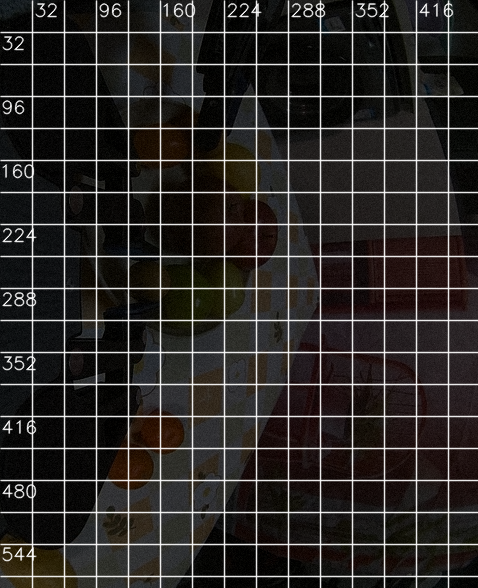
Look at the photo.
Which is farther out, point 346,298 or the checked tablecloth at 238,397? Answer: Point 346,298, it's more distant.
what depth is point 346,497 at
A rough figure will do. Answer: Approximately 0.62 meters.
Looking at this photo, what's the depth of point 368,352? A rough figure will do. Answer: 0.68 meters or so.
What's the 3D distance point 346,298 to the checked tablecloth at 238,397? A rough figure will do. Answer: Roughly 0.54 meters.
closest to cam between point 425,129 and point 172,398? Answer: Point 172,398 is nearer.
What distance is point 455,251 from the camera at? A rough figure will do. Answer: Its depth is about 0.54 meters.
